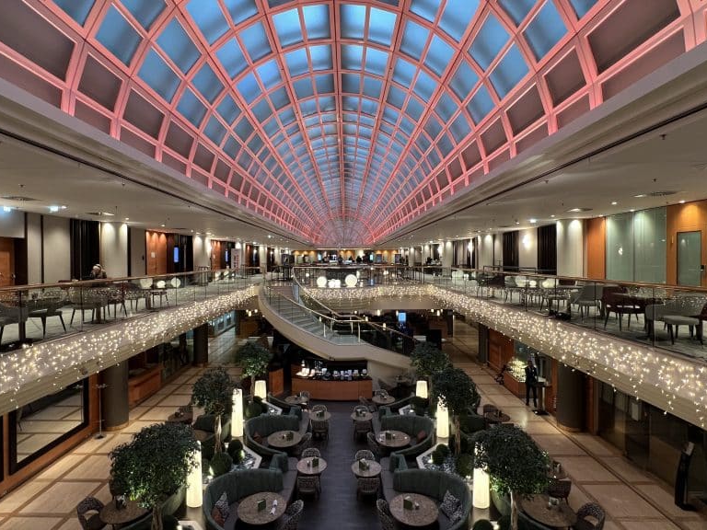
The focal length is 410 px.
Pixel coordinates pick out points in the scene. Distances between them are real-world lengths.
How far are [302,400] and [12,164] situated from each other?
13108mm

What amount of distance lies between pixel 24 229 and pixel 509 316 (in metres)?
18.5

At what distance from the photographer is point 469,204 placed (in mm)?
15811

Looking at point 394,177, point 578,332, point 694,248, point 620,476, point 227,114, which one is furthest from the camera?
point 394,177

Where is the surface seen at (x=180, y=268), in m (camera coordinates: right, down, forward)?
(-12.47, 0.23, 29.02)

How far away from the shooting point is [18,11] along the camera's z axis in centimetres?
720

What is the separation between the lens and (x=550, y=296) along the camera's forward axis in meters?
11.4

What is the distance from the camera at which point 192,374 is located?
70.6ft

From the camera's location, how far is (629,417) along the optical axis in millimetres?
12952

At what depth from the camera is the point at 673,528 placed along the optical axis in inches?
364

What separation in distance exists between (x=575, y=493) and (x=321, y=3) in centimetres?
1604

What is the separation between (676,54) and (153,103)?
41.7 feet

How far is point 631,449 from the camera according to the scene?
1266 cm

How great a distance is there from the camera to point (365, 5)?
1323cm

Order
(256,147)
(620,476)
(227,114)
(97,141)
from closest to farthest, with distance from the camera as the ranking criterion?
(97,141) < (620,476) < (227,114) < (256,147)

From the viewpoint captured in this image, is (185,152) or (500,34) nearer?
(500,34)

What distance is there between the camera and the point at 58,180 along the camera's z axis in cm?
939

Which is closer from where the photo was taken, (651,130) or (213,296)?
(651,130)

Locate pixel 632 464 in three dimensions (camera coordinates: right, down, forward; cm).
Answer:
(830, 593, 1237)

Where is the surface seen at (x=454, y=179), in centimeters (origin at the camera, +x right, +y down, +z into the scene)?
(508, -432, 2078)

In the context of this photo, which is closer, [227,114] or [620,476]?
[620,476]

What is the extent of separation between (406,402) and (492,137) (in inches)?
429

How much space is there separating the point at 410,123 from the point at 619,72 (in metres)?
14.8
